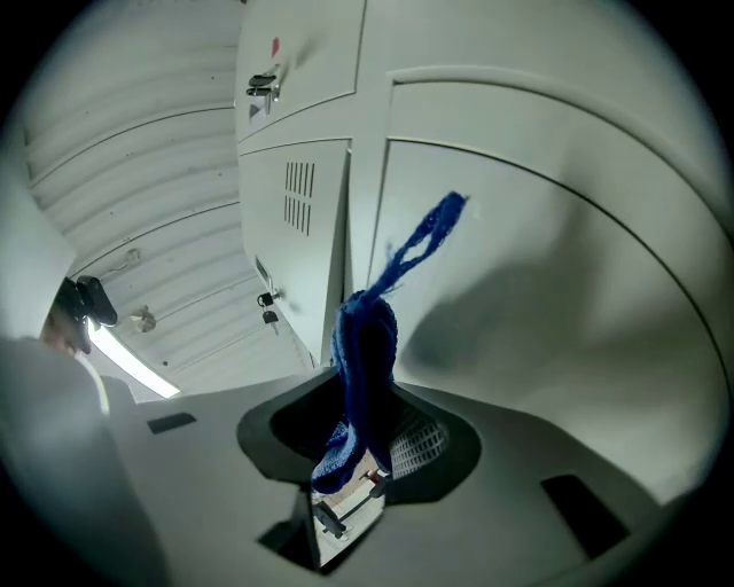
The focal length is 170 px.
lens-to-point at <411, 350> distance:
13 centimetres
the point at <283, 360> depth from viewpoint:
250 centimetres
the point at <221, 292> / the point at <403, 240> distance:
181 centimetres
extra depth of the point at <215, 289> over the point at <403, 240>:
115 centimetres
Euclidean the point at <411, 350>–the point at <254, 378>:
299 centimetres
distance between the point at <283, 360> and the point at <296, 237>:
290 centimetres
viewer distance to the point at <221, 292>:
131 centimetres
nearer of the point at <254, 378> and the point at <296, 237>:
the point at <296, 237>
